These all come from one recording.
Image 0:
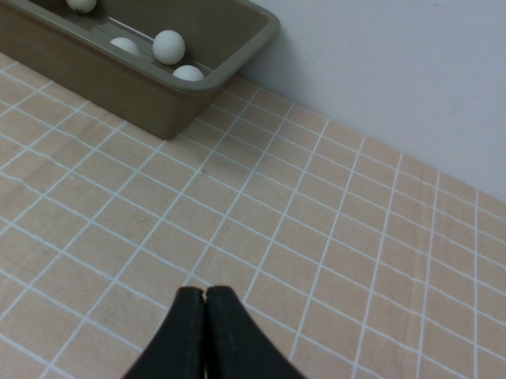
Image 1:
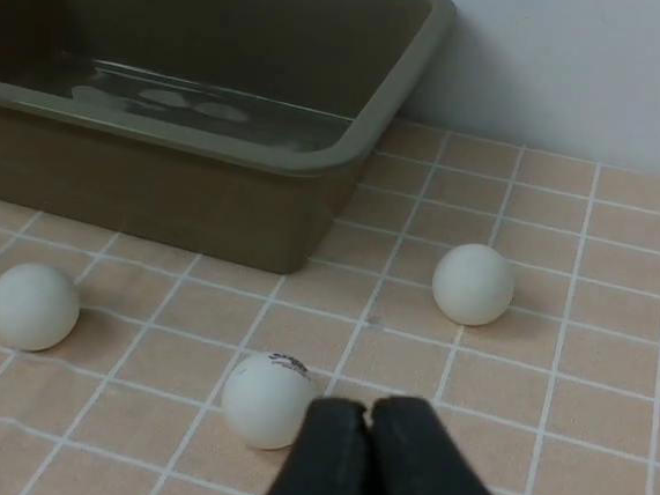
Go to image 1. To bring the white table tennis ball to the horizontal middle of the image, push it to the left.
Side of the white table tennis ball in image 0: left.
